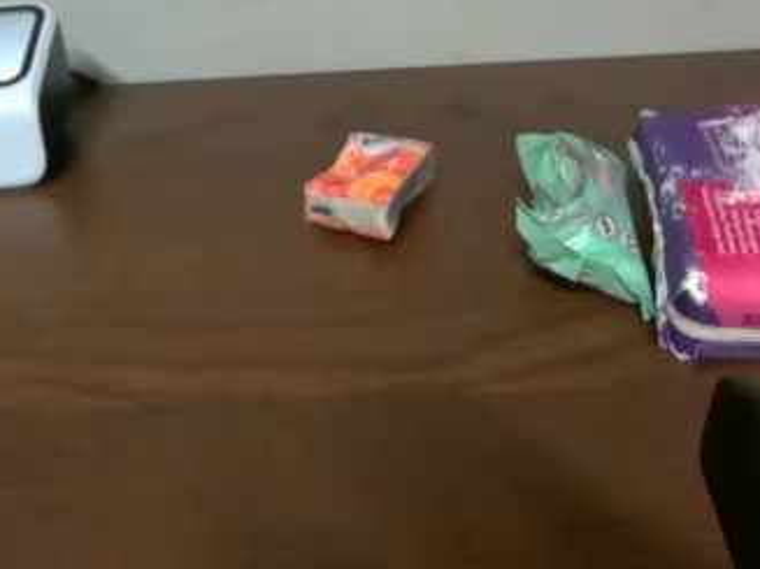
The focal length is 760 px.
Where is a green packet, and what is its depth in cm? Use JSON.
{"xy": [575, 224], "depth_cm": 35.4}
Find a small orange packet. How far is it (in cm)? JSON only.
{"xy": [356, 196], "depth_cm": 40.0}
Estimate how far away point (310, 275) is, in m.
0.40
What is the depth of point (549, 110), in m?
0.54
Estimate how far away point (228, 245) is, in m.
0.42
